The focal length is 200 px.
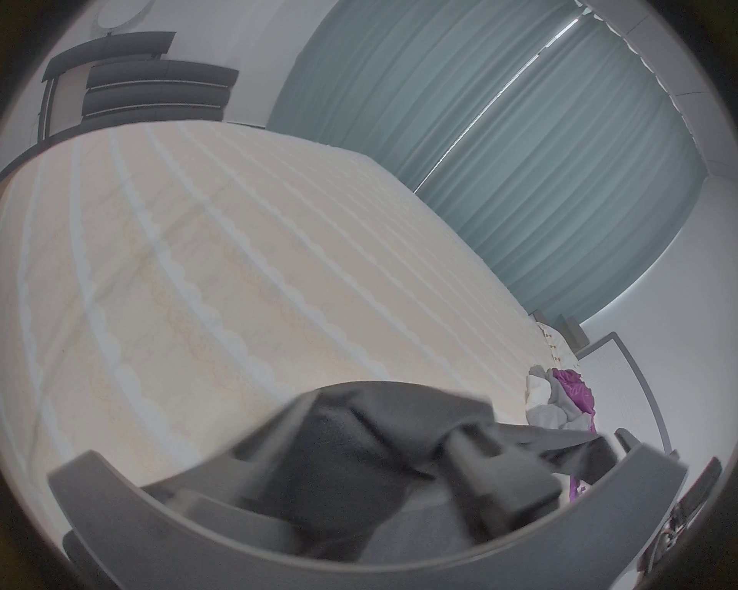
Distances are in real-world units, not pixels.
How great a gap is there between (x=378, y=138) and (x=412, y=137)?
0.250m

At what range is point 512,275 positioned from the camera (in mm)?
1260

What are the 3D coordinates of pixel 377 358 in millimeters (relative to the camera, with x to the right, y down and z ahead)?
(10, 67, 204)

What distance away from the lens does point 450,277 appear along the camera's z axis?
0.484m

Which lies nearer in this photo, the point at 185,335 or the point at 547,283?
the point at 185,335

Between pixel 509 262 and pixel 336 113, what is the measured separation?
172.6 centimetres

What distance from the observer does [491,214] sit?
1.153 meters

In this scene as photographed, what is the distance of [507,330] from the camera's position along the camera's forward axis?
1.761 feet

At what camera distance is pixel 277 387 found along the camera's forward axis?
132 millimetres

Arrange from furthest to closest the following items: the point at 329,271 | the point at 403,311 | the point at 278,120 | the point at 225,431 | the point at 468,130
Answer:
the point at 278,120 → the point at 468,130 → the point at 403,311 → the point at 329,271 → the point at 225,431

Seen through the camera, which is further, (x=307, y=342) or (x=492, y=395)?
(x=492, y=395)

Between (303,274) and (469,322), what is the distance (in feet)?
1.141

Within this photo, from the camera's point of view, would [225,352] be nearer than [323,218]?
Yes

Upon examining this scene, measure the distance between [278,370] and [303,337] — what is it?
3.8cm

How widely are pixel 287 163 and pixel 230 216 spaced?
268mm

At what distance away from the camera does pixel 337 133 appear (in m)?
1.289

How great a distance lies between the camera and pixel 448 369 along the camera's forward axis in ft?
0.849

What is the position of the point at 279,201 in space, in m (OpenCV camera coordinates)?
(-0.136, -0.142, 0.271)

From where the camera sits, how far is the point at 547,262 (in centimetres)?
110.7

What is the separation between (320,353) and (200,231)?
0.178 meters

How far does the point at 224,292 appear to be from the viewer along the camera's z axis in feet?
0.489

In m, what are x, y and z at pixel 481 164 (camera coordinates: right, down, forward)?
(0.725, -0.839, 1.033)

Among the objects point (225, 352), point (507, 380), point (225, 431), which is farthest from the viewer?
point (507, 380)
